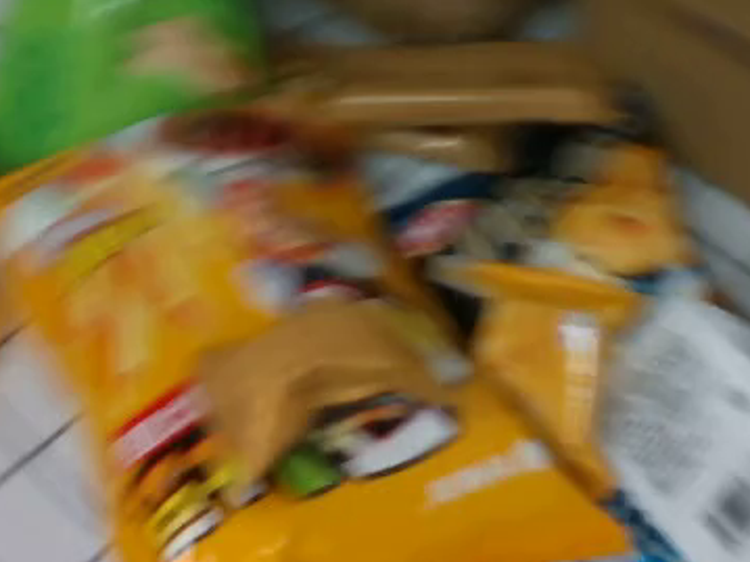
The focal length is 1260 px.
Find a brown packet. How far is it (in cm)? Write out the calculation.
Position in the image: (333, 354)
Edges: (216, 418), (406, 341)
Size in the image = √((406 - 216)² + (418 - 341)²) = 205 px
Actual size ≈ 6.9 cm
Distance = focal length · actual size / size in the image = 1260 · 6.9 / 205 = 42.4 cm
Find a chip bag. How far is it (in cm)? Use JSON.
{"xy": [166, 245], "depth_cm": 45.6}
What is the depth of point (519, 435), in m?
0.43
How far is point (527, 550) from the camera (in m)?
0.42
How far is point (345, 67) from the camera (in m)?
0.56
